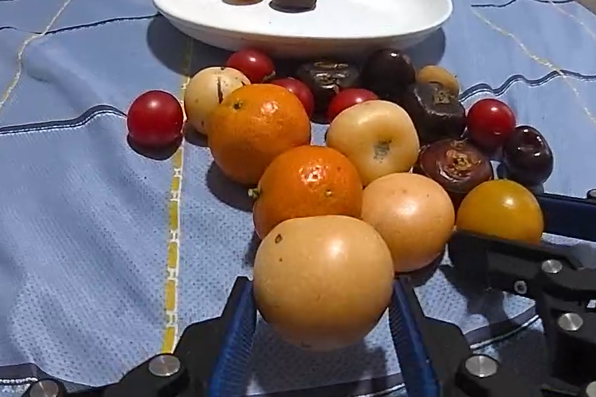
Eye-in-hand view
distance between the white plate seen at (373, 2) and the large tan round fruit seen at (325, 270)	33 centimetres
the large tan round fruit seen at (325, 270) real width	4 centimetres
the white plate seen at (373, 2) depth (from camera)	36 centimetres
